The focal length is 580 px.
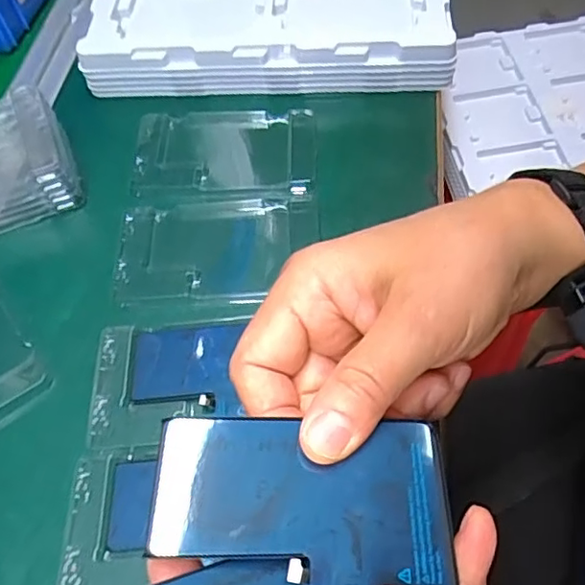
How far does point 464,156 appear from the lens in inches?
26.49

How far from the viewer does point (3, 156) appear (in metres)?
0.428

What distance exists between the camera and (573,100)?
704 mm

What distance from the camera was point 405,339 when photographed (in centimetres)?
18.1

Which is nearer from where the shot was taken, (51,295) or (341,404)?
(341,404)

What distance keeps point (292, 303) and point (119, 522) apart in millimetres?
166

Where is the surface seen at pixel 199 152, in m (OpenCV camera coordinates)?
(-0.064, -0.100, 0.417)

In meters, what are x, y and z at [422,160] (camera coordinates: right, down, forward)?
(0.094, -0.095, 0.408)

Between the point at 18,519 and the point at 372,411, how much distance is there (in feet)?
0.708

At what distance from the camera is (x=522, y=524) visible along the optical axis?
14.85 inches

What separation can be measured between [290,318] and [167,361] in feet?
0.513

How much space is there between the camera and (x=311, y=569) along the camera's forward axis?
0.543 feet

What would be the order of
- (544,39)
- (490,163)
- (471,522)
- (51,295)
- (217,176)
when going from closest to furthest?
1. (471,522)
2. (51,295)
3. (217,176)
4. (490,163)
5. (544,39)

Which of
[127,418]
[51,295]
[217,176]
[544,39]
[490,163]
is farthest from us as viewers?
[544,39]

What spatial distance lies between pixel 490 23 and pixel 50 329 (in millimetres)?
2372

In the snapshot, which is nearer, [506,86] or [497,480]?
[497,480]

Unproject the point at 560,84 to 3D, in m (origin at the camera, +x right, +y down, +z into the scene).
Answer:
(0.349, -0.270, 0.721)

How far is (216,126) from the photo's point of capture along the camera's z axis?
0.435 metres

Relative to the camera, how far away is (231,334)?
13.31 inches

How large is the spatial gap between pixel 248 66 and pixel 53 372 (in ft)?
0.836

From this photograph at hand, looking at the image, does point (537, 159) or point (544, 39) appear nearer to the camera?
point (537, 159)

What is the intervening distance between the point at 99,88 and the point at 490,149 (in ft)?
1.462

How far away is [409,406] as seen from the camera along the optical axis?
20.5 centimetres
